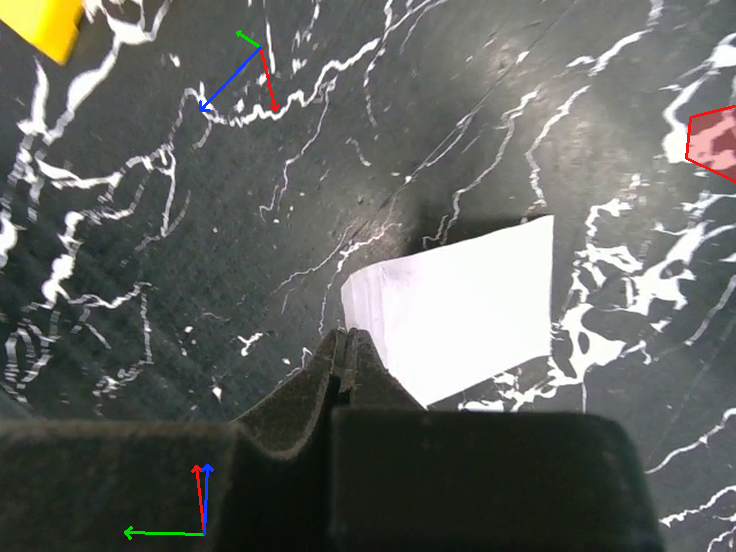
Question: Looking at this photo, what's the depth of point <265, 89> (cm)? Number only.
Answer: 19.9

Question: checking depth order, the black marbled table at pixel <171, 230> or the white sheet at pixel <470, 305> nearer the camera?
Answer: white sheet

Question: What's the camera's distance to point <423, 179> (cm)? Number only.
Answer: 19.6

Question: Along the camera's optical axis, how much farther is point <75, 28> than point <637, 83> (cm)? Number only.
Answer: 3.6

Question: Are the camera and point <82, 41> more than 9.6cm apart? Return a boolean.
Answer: true

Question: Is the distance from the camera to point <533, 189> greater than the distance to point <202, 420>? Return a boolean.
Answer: false

